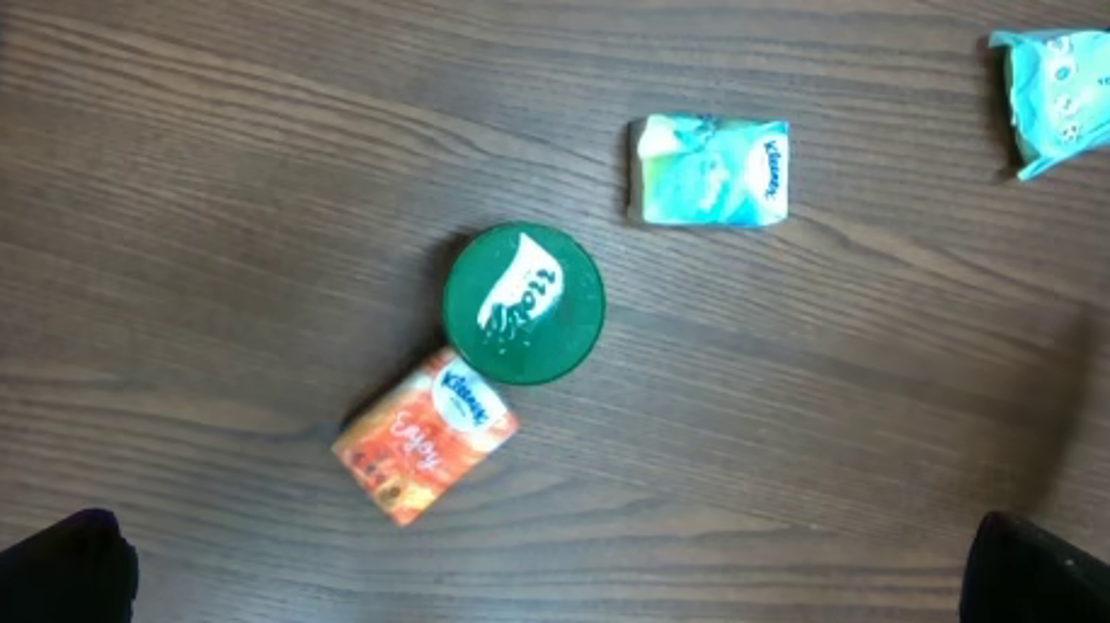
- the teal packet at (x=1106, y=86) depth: 15.4 inches
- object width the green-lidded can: 2.5 inches
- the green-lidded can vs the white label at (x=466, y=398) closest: The green-lidded can
